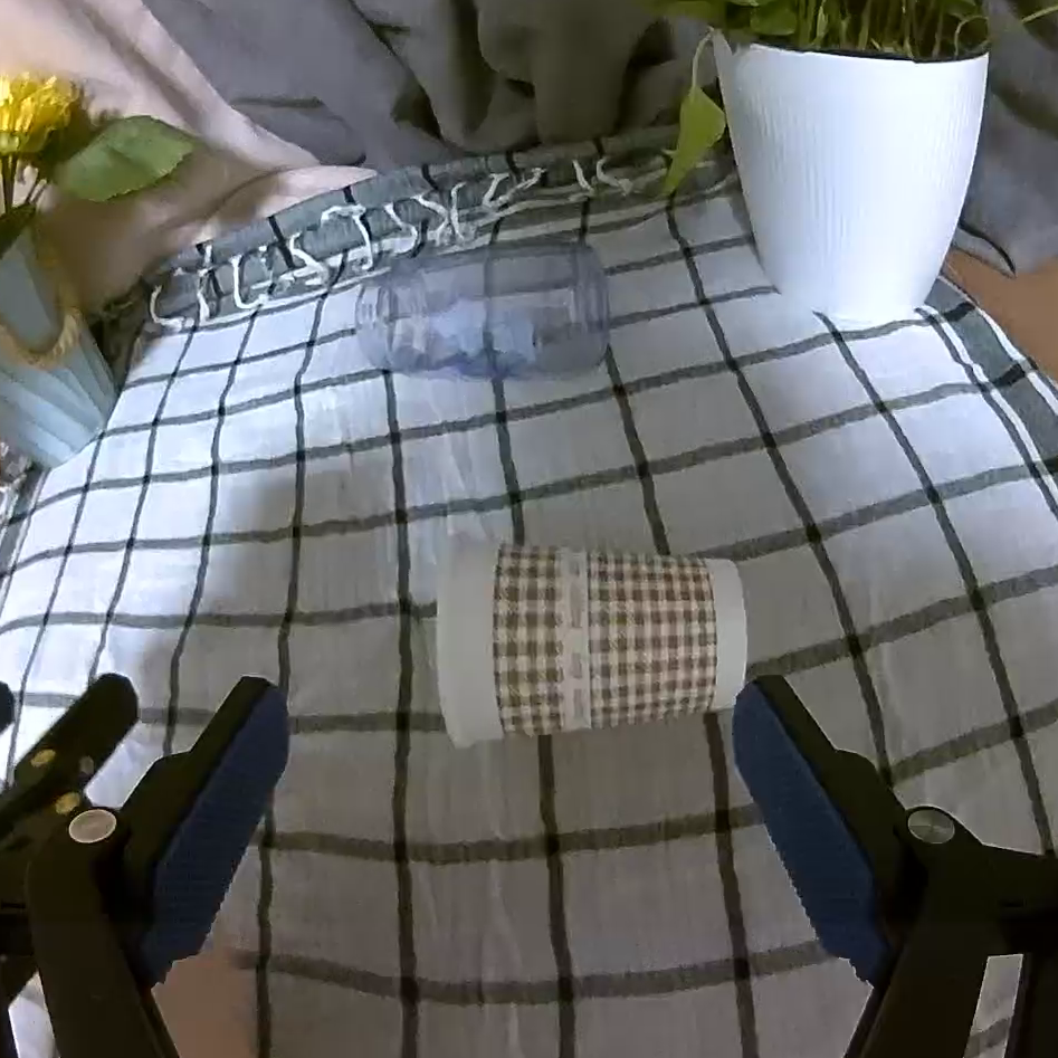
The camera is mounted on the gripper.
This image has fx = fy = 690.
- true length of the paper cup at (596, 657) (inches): 4
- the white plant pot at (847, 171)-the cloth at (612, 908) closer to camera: cloth
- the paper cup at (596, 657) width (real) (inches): 2
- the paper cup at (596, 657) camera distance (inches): 8
